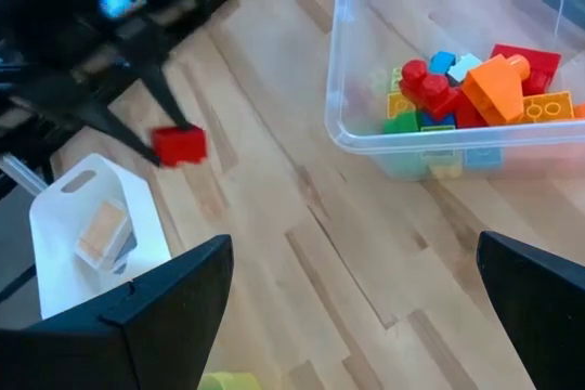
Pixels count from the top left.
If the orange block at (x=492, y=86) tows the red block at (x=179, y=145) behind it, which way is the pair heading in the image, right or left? Right.
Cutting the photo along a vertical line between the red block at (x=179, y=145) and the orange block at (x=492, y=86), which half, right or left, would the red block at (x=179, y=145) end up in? Left.
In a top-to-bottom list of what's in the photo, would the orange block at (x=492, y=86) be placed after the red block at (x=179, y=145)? No.
